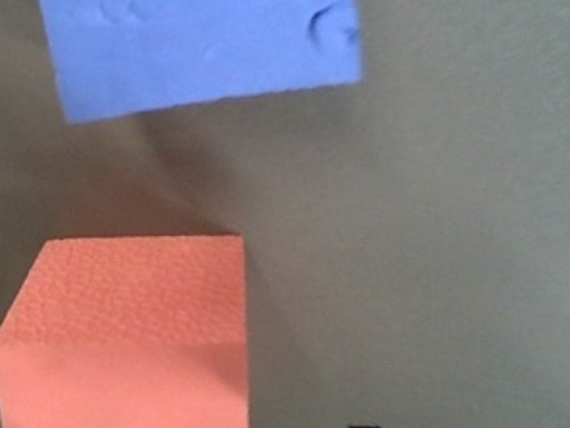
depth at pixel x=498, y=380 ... 0.24 m
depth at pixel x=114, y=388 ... 0.16 m
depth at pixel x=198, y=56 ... 0.14 m
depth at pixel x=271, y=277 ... 0.22 m
